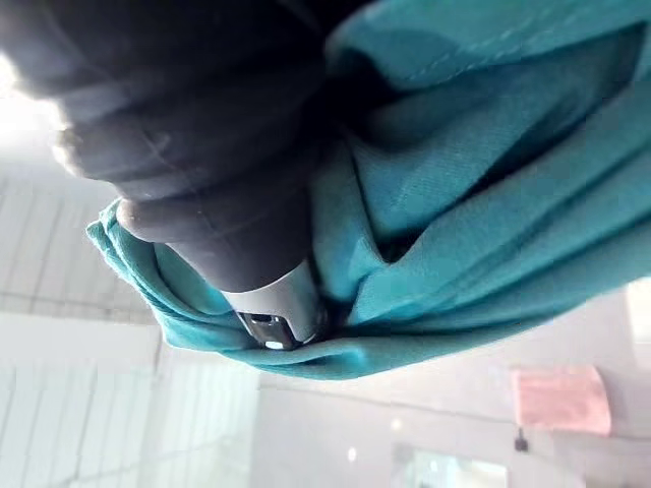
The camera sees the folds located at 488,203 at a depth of 6 centimetres.
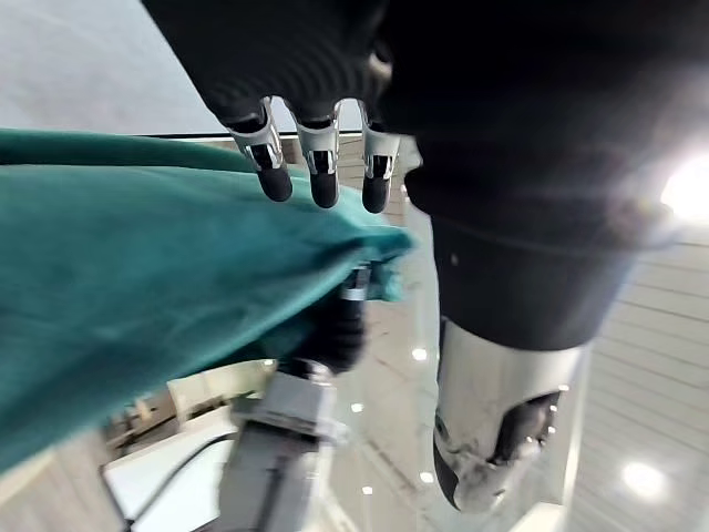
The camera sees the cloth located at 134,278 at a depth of 11 centimetres.
